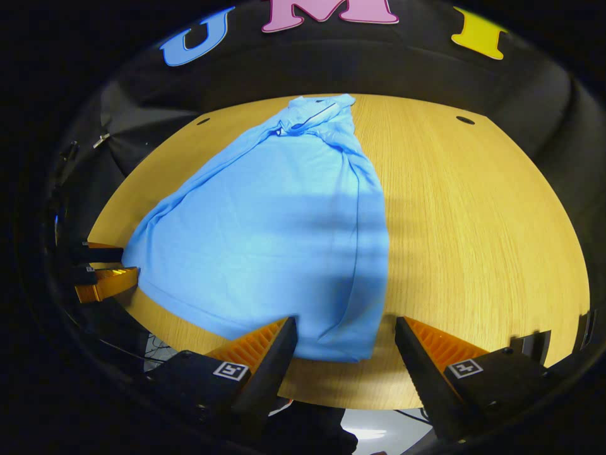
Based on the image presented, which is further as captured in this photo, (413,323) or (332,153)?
(332,153)

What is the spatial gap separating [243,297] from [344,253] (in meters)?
0.098

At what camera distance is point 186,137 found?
486 mm

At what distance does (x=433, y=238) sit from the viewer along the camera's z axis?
0.158 meters

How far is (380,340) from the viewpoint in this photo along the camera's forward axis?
117 mm

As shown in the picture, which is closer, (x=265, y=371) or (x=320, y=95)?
(x=265, y=371)

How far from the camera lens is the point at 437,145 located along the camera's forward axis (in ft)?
0.845

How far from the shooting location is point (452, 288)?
0.126 m

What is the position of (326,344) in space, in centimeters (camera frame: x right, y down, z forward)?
(1.3, 9.6, 12.3)

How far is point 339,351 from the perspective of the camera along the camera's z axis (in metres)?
0.117

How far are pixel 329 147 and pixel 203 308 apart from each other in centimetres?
28.1

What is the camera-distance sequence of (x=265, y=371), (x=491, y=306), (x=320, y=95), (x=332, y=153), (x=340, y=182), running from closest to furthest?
(x=265, y=371)
(x=491, y=306)
(x=340, y=182)
(x=332, y=153)
(x=320, y=95)

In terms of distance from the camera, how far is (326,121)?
0.339m

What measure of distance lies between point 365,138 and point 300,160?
0.122 meters

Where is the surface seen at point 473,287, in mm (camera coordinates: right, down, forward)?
(143, 60, 119)

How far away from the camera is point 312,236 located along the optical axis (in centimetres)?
18.5

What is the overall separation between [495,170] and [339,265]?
12.35 inches

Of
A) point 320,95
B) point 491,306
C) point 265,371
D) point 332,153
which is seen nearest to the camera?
point 265,371

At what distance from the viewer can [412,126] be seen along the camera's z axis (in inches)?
12.18

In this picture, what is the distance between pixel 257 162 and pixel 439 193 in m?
0.256

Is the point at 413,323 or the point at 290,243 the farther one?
the point at 290,243

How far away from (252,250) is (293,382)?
0.136m

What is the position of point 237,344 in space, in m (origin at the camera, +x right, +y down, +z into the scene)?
(-0.044, 0.077, 0.098)
